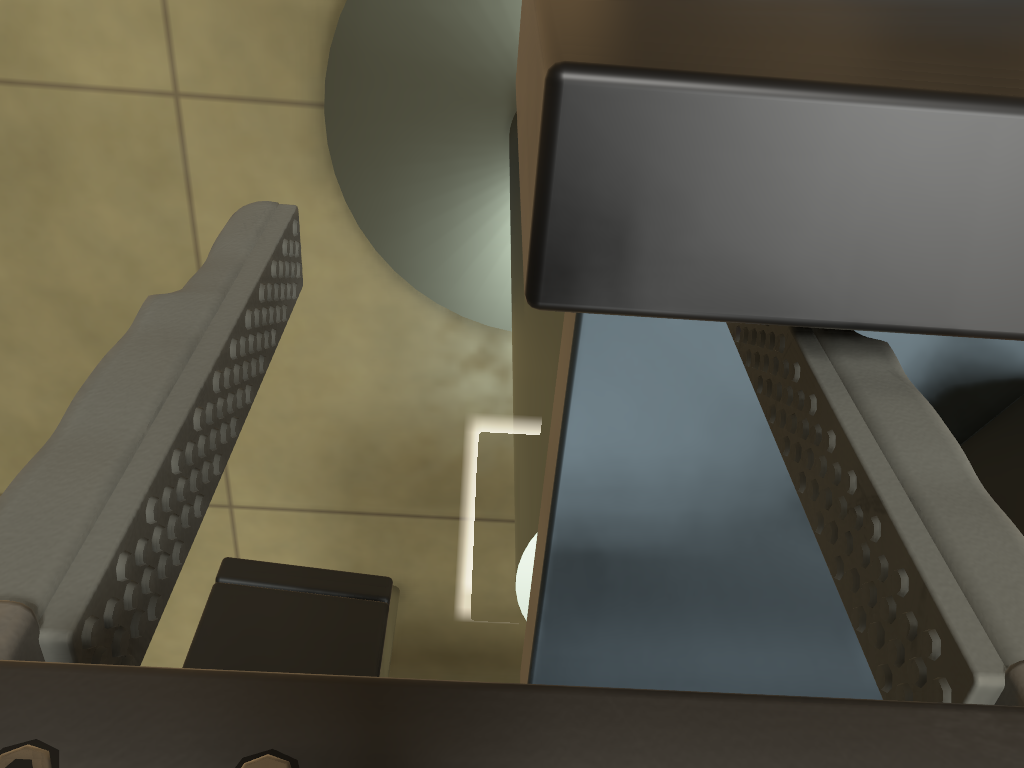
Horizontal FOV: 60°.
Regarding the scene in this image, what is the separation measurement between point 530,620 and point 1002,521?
226 millimetres

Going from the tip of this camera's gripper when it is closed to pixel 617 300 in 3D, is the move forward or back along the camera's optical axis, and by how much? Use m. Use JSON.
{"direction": "back", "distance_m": 0.059}

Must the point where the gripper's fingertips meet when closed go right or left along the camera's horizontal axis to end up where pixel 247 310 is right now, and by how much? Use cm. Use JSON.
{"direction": "left", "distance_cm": 4.0}

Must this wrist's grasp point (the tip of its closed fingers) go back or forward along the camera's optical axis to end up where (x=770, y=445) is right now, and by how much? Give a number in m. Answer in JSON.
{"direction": "forward", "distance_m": 0.082}

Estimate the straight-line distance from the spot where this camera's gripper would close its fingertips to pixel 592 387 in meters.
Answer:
0.077

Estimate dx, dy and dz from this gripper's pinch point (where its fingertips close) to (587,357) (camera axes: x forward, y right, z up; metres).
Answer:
(0.065, 0.019, -0.016)

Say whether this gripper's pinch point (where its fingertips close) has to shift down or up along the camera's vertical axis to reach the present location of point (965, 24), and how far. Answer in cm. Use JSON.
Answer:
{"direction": "up", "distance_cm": 3.0}

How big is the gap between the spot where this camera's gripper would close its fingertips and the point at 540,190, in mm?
66

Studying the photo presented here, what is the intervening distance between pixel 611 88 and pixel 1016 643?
0.068 m

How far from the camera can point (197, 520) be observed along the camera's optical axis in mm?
111

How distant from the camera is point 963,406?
241mm

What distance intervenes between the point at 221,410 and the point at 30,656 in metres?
0.046

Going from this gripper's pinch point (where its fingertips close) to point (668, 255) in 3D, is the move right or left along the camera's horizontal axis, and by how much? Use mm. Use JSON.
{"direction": "right", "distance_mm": 17}

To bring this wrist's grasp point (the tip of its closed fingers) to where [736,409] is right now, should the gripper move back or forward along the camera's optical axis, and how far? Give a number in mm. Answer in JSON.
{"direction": "forward", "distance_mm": 75}

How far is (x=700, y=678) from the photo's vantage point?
11.96 inches

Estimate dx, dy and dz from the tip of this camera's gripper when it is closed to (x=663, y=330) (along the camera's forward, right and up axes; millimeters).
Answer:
(61, 38, -10)

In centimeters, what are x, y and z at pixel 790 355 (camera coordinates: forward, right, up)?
(13.3, 4.2, 0.4)

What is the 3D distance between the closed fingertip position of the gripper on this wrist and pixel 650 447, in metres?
0.099

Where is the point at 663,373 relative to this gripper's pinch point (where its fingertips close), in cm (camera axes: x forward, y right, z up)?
(6.8, 3.9, -2.1)

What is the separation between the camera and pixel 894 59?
0.107 metres
